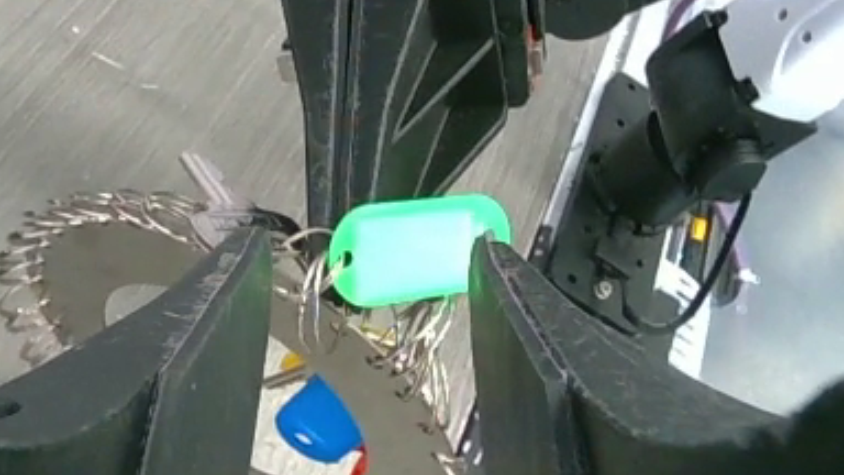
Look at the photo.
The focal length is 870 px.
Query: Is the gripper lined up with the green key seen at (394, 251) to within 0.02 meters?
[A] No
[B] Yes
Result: [A]
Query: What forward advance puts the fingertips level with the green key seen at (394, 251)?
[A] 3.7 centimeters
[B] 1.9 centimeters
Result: [B]
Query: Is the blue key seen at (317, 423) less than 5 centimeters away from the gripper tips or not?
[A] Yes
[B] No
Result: [B]
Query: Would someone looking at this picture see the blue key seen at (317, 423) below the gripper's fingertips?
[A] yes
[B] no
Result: [A]
